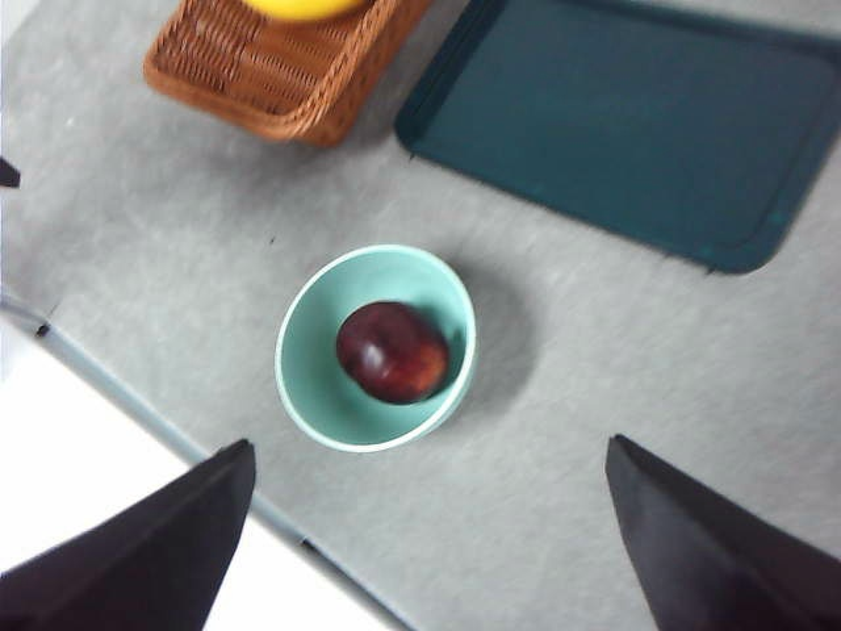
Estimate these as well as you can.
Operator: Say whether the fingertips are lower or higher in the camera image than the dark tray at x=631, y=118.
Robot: lower
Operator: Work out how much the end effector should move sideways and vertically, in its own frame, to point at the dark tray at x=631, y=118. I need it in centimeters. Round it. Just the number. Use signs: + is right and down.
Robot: (13, -5)
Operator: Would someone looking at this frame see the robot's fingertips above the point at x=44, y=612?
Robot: yes
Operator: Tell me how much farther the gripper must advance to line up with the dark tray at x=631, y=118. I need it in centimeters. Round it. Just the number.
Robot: 29
